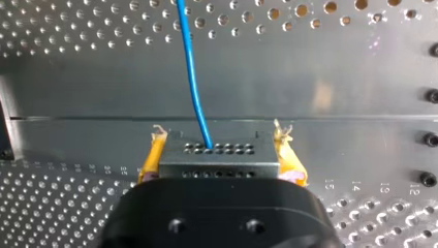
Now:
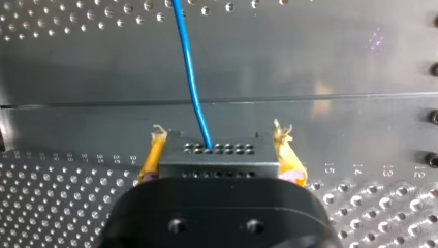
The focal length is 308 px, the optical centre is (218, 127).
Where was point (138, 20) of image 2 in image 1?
[147, 40]
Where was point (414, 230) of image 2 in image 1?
[409, 244]
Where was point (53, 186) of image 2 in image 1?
[60, 195]
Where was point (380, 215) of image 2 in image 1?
[377, 229]
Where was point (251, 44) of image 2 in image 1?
[255, 66]
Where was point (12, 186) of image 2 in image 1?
[21, 194]
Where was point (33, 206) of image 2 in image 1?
[40, 213]
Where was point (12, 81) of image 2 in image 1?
[22, 93]
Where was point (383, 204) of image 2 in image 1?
[380, 218]
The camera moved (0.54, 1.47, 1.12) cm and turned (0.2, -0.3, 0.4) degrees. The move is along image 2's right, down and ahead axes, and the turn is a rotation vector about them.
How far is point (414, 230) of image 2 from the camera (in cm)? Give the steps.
Same point in image 1: (409, 244)
Lens distortion: small
With the camera's turn undone = (409, 244) rotated by (-0.2, 0.3, -0.4) degrees = (412, 244)
Disparity in y = 244 - 230 = 14 px
Pixels from centre = 244 - 127 = 117 px
Depth = (focal length · move down - pixels from centre · move ahead) / disparity = (308 · 1.47 - 117 · 1.12) / 14 = (452.76 - 131.04) / 14 = 321.72 / 14 = 23.0 cm
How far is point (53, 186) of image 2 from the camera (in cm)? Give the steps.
Same point in image 1: (60, 195)
Lens distortion: small
With the camera's turn undone = (60, 195) rotated by (-0.2, 0.3, -0.4) degrees = (62, 197)
Disparity in y = 197 - 186 = 11 px
Pixels from centre = 197 - 127 = 70 px
Depth = (focal length · move down - pixels from centre · move ahead) / disparity = (308 · 1.47 - 70 · 1.12) / 11 = (452.76 - 78.4) / 11 = 374.36 / 11 = 34.0 cm
